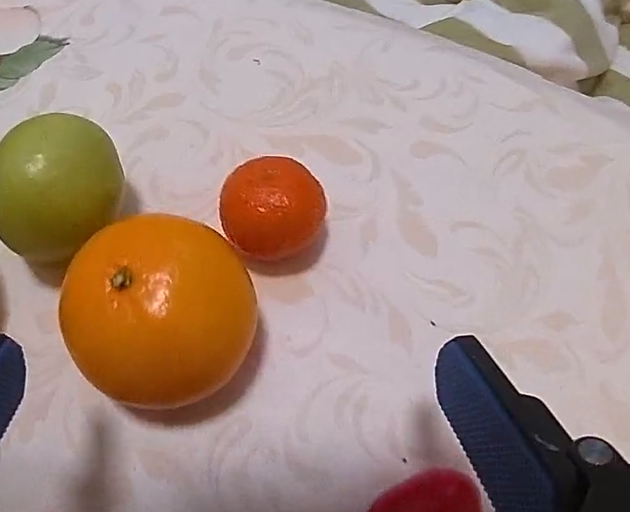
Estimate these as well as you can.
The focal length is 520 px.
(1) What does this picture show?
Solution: A large orange fruit, a smaller orange fruit and a round green fruit sit on a pale patterned cloth, with gripper jaws and part of something red at the bottom.
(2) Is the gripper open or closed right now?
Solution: It's open.
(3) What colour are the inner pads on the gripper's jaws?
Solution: Dark blue.
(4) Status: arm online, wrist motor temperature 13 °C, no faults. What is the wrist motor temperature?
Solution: The wrist motor temperature is 13 °C.
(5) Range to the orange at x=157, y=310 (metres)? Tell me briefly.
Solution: Measured from the camera, the orange at x=157, y=310 is 0.127 m away.
